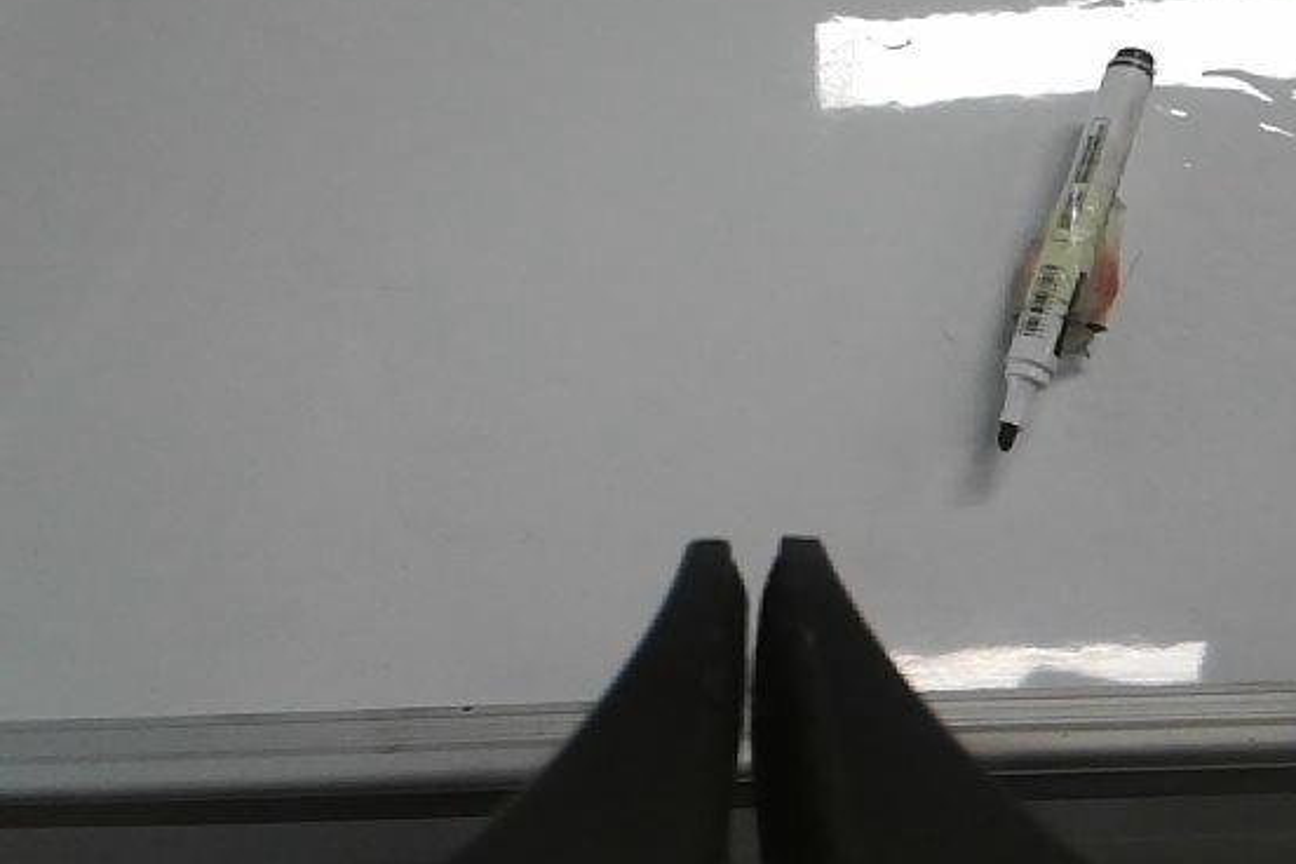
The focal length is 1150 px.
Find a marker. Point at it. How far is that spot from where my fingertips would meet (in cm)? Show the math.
Where the fingertips would meet: pixel (748, 622), depth ≈ 11.6 cm
Marker: pixel (1071, 282), depth ≈ 34.6 cm
Ahead = object depth − fingertip depth = 34.6 − 11.6 = 23.0 cm
Right of the fingertips ≈ 9.6 cm
Down from the fingertips ≈ -3.6 cm
Straight-line distance = √(ahead² + right² + down²) = √(23.0² + 9.6² + (-3.6)²) = 25.2 cm
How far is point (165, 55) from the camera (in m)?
0.39
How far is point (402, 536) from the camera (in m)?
0.33
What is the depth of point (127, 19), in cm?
39.2
